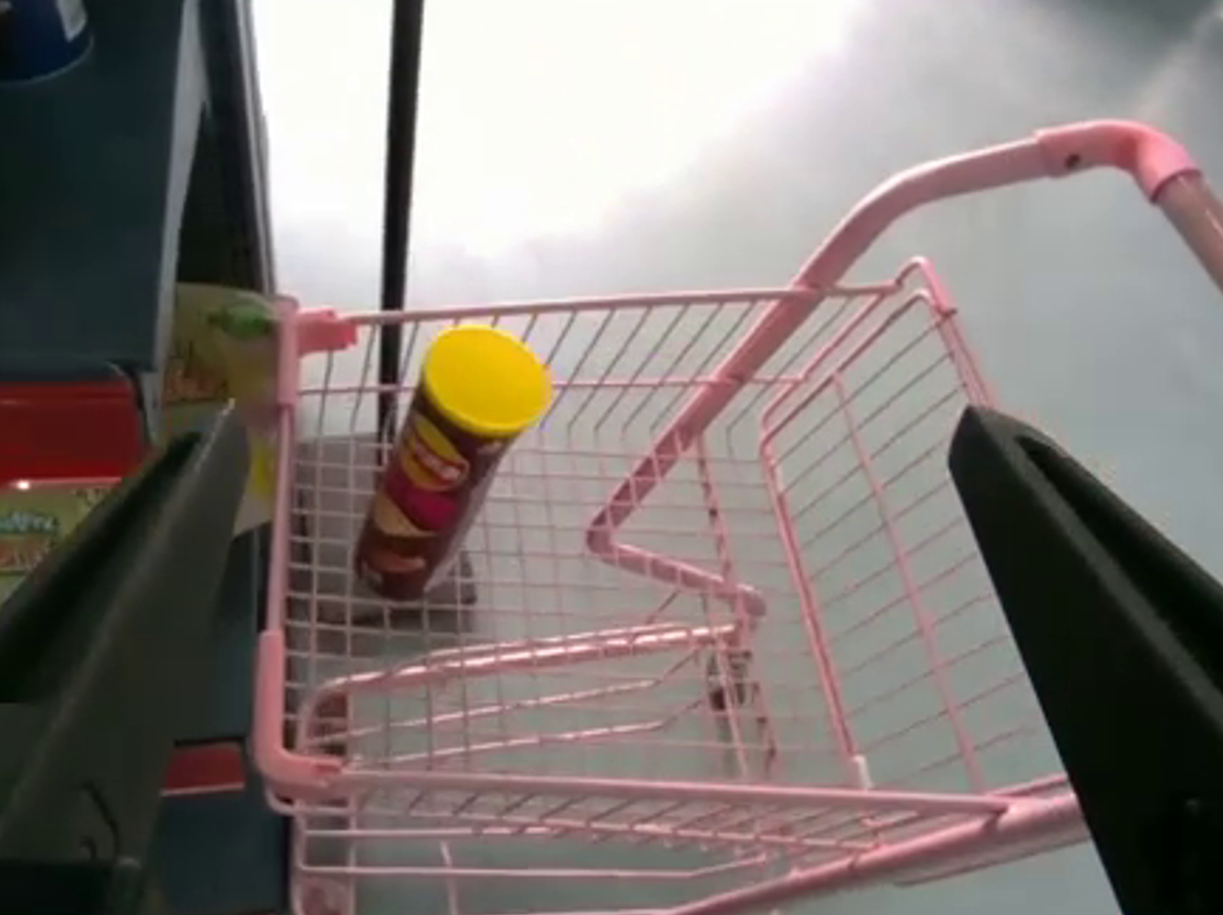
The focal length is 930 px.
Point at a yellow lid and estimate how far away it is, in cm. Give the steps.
Pixel: (487, 382)
Edge pixels: (441, 335), (529, 423)
Span in the image = √((529 - 441)² + (423 - 335)²) = 124 px
True span ≈ 6.8 cm
Depth = focal length · true span / span in the image = 930 · 6.8 / 124 = 51.0 cm
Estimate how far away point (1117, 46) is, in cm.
260.3
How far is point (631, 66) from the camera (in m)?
2.143
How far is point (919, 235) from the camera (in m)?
1.954
